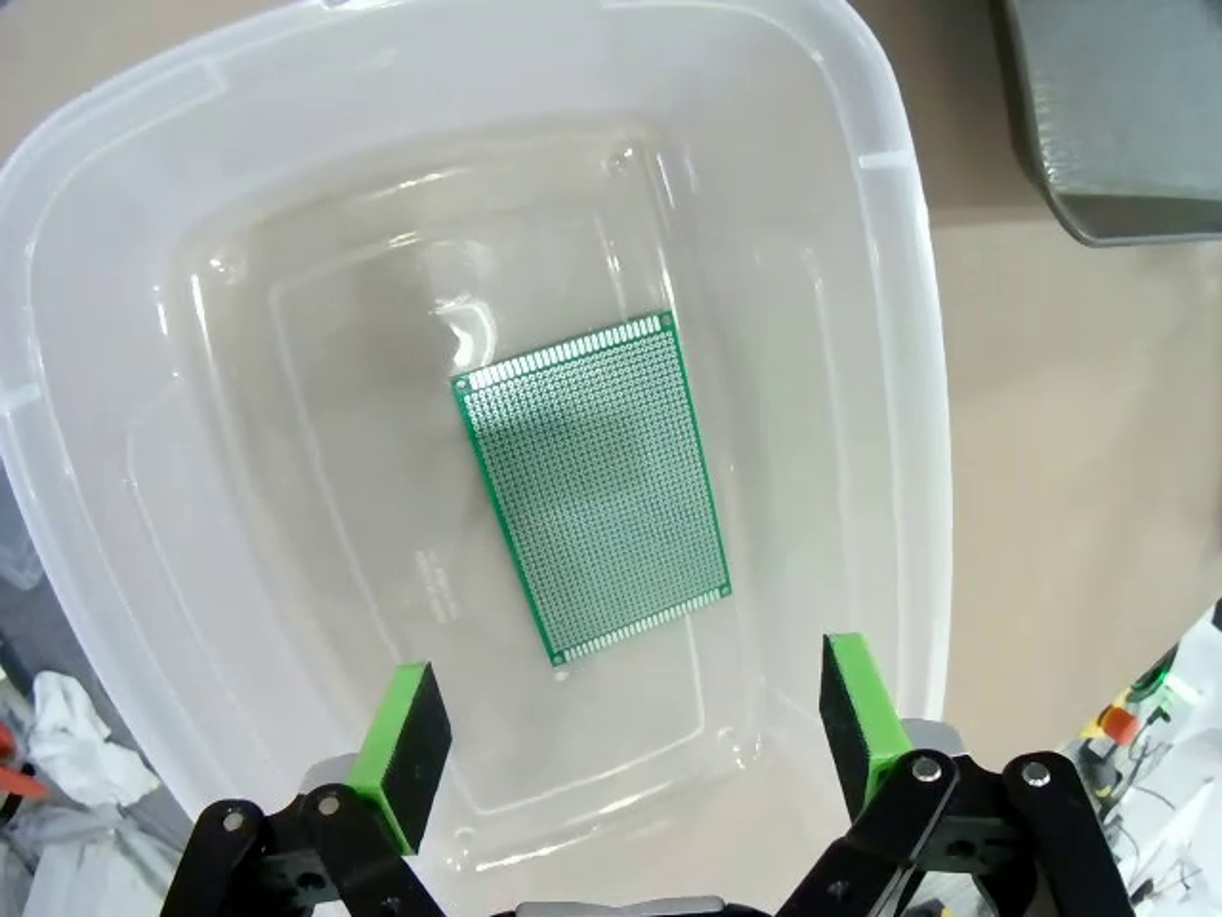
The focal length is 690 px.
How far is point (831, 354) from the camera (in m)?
0.20
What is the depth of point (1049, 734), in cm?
43.2
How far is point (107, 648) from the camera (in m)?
0.12
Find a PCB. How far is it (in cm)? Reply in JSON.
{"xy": [592, 488], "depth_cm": 25.4}
